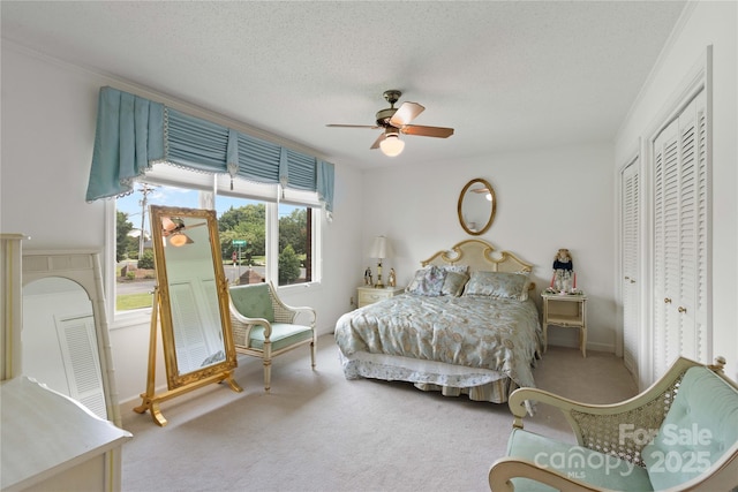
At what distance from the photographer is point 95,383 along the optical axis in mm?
2268

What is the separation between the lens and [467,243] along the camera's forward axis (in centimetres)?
500

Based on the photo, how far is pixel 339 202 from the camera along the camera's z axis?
5.24 metres

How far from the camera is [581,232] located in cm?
440

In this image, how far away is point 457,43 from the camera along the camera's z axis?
2.13 metres

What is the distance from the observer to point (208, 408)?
110 inches

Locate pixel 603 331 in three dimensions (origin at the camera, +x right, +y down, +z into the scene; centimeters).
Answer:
(279, 102, 427)

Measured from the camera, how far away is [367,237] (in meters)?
5.81

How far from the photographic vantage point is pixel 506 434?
7.90 ft

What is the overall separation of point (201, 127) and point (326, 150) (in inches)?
69.4

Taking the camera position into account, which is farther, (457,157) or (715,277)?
(457,157)

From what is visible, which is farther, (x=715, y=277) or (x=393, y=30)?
(x=393, y=30)

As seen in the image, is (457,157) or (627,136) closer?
(627,136)

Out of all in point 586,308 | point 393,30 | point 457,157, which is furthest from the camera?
point 457,157

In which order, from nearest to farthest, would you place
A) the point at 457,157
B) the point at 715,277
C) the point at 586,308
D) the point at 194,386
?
the point at 715,277
the point at 194,386
the point at 586,308
the point at 457,157

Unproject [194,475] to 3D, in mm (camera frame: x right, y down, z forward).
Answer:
(-973, 1277, 1998)

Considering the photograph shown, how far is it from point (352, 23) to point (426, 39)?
0.45 metres

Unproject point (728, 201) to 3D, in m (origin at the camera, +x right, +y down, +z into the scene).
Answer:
(1.47, -0.18, 1.47)

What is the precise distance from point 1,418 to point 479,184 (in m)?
4.87

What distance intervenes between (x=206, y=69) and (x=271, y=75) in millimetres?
432

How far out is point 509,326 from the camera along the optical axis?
9.73 feet

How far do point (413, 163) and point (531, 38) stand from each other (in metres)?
3.30

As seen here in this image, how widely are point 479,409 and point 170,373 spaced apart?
239 centimetres
